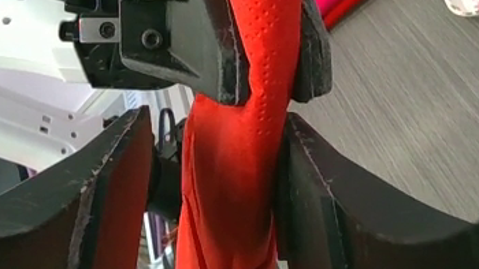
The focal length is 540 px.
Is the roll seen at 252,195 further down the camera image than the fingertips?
Yes.

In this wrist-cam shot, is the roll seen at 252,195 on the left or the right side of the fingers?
My answer: right.

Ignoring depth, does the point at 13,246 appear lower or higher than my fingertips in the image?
In the image, the point at 13,246 appears lower than the fingertips.

